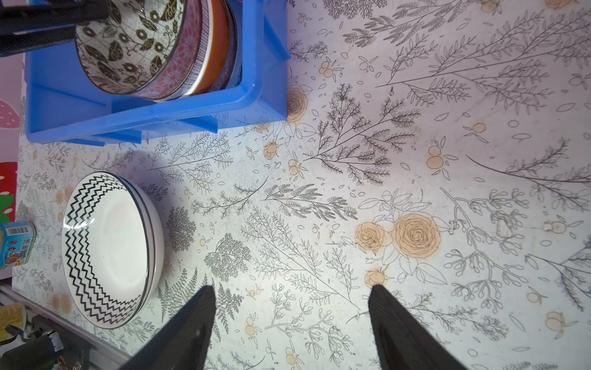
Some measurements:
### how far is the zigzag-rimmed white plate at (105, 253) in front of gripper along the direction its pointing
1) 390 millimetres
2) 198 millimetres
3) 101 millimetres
2) 198 millimetres

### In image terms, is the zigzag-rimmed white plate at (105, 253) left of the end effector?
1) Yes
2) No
1) Yes

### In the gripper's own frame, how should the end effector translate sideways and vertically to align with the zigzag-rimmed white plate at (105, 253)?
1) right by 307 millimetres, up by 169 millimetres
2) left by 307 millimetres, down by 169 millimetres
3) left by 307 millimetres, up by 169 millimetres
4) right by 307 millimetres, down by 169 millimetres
2) left by 307 millimetres, down by 169 millimetres

